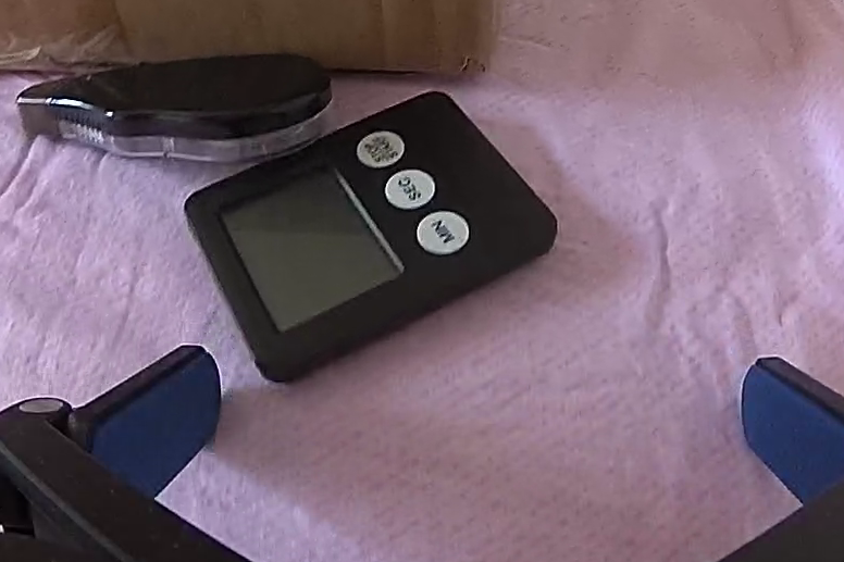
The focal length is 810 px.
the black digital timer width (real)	0.068 metres.
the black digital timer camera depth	0.169 metres.
